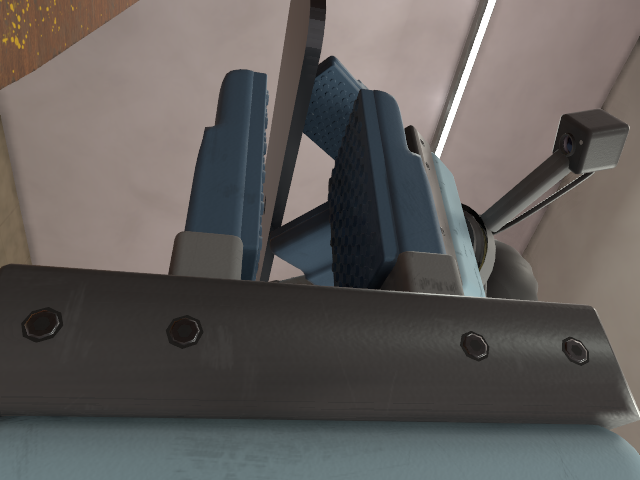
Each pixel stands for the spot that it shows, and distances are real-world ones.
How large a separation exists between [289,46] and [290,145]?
0.156 ft

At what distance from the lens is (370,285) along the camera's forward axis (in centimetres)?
9.3

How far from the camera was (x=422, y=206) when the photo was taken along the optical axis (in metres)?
0.094

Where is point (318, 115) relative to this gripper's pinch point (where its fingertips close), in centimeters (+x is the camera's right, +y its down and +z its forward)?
(0.4, -3.5, 10.6)

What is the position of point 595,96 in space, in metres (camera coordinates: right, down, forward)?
(1.264, -0.658, 2.085)

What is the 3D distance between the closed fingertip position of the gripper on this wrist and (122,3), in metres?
0.784

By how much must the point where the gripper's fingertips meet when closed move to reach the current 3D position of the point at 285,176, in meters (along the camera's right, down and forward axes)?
(-0.007, 0.007, 0.031)

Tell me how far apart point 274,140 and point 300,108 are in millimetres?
70

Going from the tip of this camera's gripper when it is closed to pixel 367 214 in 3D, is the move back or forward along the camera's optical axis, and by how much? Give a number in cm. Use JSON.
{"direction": "back", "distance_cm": 3.0}

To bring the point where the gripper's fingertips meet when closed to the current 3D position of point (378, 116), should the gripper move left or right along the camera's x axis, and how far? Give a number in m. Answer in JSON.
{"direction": "right", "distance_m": 0.019}

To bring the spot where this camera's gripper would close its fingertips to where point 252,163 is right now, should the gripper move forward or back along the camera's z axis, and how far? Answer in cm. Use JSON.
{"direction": "back", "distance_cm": 3.6}

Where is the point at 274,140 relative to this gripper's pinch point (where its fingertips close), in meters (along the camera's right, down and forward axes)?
(-0.015, -0.015, 0.076)

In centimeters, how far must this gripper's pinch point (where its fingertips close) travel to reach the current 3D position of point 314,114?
11.2

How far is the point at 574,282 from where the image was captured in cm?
218.5

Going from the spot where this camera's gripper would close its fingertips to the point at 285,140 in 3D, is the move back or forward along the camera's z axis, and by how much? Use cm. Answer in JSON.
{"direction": "forward", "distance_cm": 2.3}

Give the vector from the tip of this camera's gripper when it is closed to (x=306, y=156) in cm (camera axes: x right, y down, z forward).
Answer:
(-5.7, -35.8, 197.8)

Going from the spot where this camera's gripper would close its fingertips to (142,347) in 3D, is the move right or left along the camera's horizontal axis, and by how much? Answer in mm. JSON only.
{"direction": "left", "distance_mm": 18}

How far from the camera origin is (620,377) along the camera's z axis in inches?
2.84

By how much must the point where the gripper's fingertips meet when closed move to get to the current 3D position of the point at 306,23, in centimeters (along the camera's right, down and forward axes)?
(0.2, -2.9, -0.6)

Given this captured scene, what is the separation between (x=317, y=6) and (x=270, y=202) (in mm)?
90
